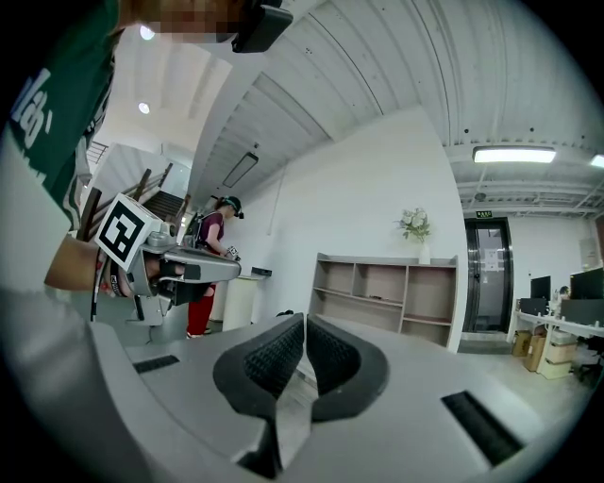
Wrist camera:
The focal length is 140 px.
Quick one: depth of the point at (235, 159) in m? 2.8
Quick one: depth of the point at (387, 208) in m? 1.2
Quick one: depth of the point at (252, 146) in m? 2.4
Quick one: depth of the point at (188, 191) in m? 3.6
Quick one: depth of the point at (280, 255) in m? 2.1
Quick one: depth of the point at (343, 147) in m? 1.8
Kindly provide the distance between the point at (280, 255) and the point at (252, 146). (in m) 2.2
